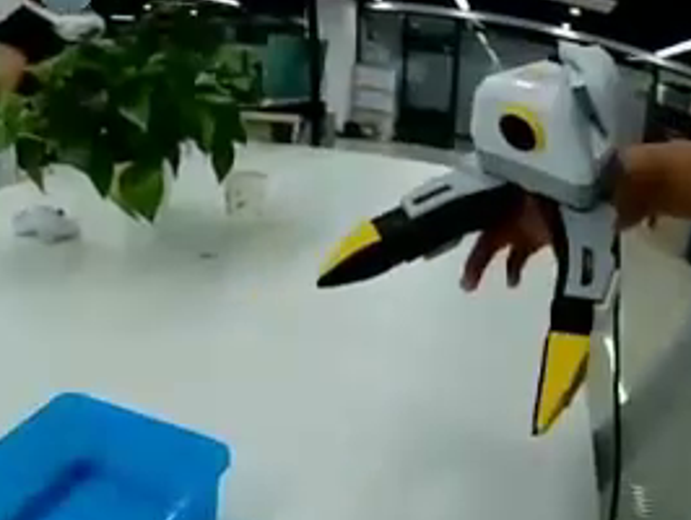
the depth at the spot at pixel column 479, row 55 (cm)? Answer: 599
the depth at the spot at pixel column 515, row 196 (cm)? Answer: 32
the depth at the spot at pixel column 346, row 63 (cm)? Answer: 603
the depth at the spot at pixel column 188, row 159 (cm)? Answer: 145
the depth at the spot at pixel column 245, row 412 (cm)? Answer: 40
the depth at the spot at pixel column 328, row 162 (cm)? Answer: 157
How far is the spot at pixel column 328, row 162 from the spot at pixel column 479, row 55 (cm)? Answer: 518
